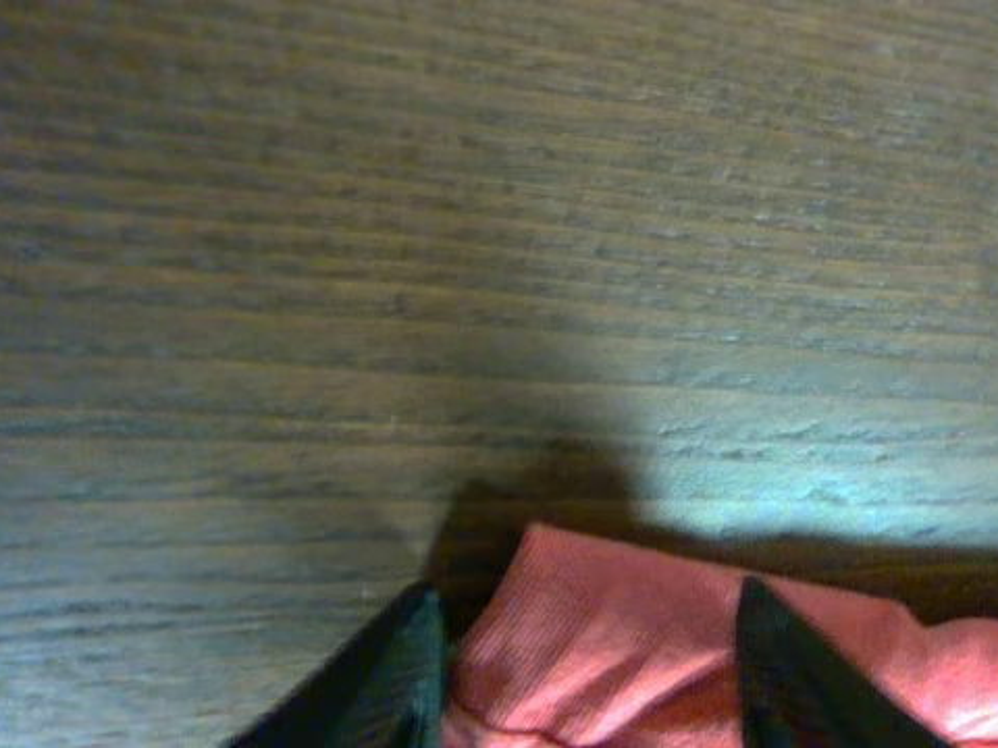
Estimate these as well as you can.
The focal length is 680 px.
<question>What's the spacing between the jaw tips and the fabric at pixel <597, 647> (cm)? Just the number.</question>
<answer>0.6</answer>
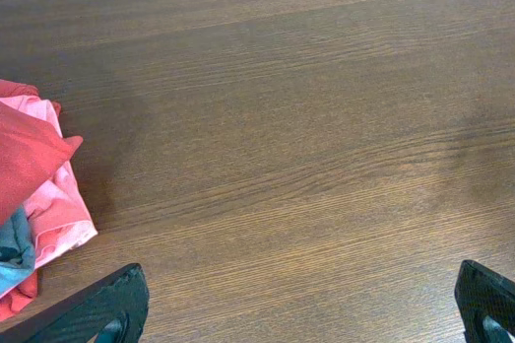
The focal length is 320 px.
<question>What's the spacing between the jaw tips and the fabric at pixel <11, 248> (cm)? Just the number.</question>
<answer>29.5</answer>
